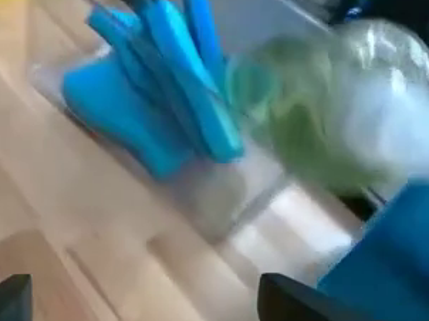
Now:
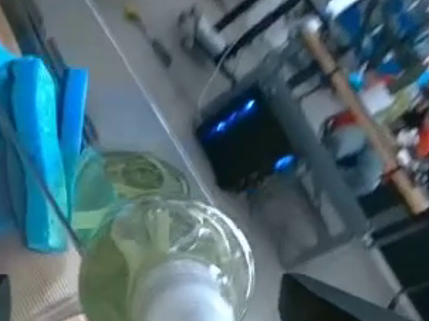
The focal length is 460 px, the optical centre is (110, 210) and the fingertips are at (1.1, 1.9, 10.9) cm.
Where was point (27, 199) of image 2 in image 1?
[198, 117]
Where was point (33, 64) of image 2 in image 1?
[160, 4]
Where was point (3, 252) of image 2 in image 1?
[191, 179]
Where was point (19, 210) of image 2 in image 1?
[193, 134]
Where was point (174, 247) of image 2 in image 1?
[345, 74]
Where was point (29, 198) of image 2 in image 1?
[199, 115]
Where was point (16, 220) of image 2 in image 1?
[193, 146]
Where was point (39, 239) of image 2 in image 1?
[222, 145]
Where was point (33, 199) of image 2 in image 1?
[203, 113]
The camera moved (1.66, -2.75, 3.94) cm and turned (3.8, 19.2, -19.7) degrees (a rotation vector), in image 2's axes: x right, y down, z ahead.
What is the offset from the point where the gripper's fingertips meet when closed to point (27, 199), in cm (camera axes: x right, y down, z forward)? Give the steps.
Same point in image 1: (198, 117)
Lens distortion: small
With the camera's turn undone = (198, 117) rotated by (-3.8, -19.2, 19.7) degrees = (66, 157)
Shift in y = 157 - 199 = -42 px
Pixels from centre = 157 - 210 = -53 px
Depth = (focal length × move down - pixels from centre × move ahead) / shift = (460 × (-2.75) - (-53) × 3.94) / (-42) = (-1265 - (-208.82)) / (-42) = -1056.18 / (-42) = 25.1 cm
Right of the camera = (x - centre x) × depth / focal length = (27 - 110) × 25.1 / 460 = -4.5 cm
Down from the camera = (y - centre y) × depth / focal length = (199 - 210) × 25.1 / 460 = -0.6 cm
From the fingertips = (right, down, depth) - fingertips = (-4.5, -0.6, 25.1) - (1.1, 1.9, 10.9) = (-5.6, -2.5, 14.2) cm
Between the fingers? no
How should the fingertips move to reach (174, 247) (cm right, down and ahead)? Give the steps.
Same point in image 1: (345, 74)
Lens distortion: small
With the camera's turn undone = (345, 74) rotated by (-3.8, -19.2, 19.7) degrees = (197, 171)
Shift in y = 171 - 247 = -76 px
Pixels from centre = 171 - 210 = -39 px
Depth = (focal length × move down - pixels from centre × move ahead) / shift = (460 × (-2.75) - (-39) × 3.94) / (-76) = (-1265 - (-153.66)) / (-76) = -1111.34 / (-76) = 14.6 cm
Right of the camera = (x - centre x) × depth / focal length = (174 - 110) × 14.6 / 460 = 2.0 cm
Down from the camera = (y - centre y) × depth / focal length = (247 - 210) × 14.6 / 460 = 1.2 cm
From the fingertips = (right, down, depth) - fingertips = (2.0, 1.2, 14.6) - (1.1, 1.9, 10.9) = (0.9, -0.7, 3.7) cm
Between the fingers? no
